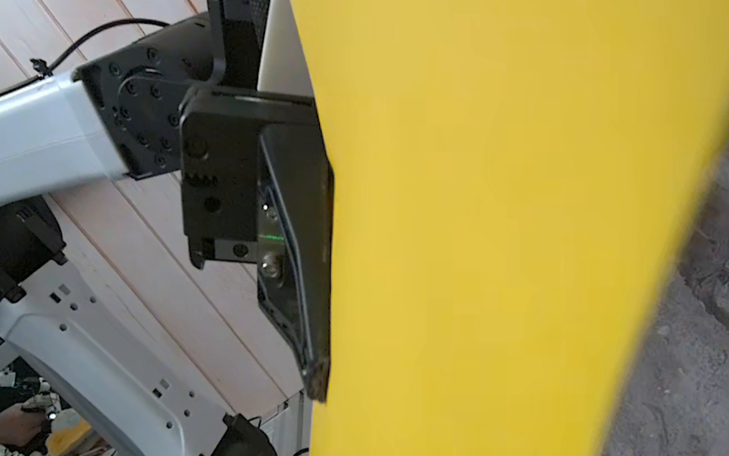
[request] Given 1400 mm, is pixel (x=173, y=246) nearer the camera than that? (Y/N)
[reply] Y
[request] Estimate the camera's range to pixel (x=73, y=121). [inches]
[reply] approx. 12.8 in
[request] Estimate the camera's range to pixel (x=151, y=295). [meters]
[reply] approx. 0.801 m
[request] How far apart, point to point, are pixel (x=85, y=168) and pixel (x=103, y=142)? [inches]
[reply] approx. 1.0 in
